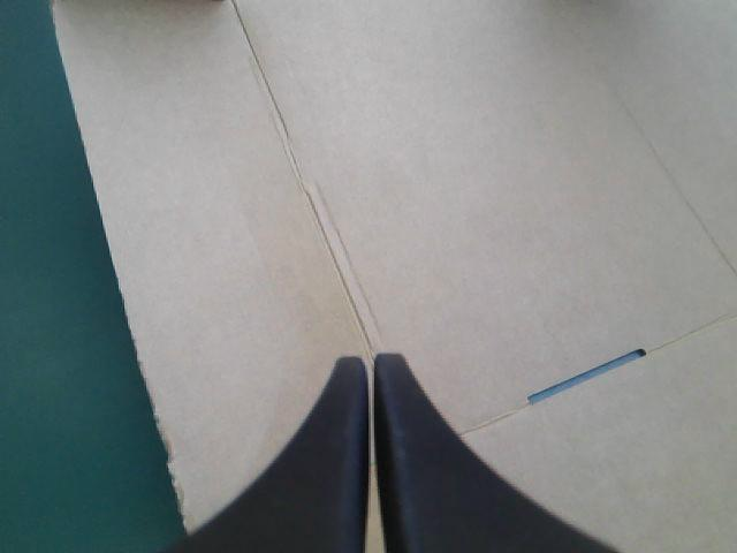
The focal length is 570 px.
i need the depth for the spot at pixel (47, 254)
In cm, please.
31 centimetres

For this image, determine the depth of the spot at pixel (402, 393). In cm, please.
10 centimetres

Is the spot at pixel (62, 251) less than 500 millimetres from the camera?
Yes

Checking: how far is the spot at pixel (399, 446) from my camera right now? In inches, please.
3 inches

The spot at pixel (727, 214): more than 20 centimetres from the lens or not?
Yes

